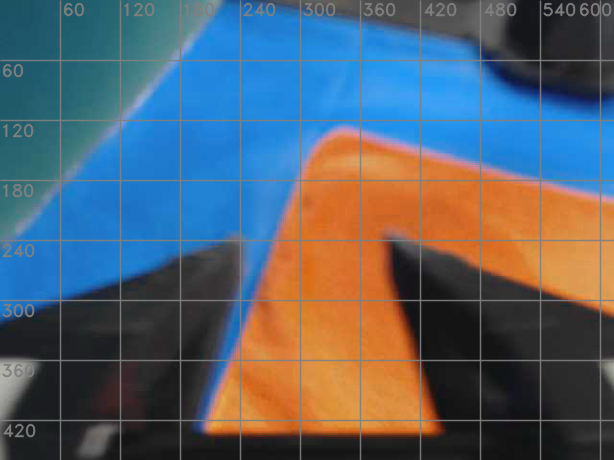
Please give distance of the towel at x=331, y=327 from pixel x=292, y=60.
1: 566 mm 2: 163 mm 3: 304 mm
3

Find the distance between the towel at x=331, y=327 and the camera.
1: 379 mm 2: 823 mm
1

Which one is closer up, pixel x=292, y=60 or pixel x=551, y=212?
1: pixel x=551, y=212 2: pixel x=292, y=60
1

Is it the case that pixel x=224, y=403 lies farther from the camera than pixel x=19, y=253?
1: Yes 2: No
2

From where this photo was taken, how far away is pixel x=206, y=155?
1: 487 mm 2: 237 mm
1

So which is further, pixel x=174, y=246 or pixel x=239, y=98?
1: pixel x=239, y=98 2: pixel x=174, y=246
1

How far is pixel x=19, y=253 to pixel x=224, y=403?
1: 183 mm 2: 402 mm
1

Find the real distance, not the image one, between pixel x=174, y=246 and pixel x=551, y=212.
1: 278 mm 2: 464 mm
1

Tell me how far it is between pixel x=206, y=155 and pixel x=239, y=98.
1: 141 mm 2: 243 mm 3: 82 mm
3

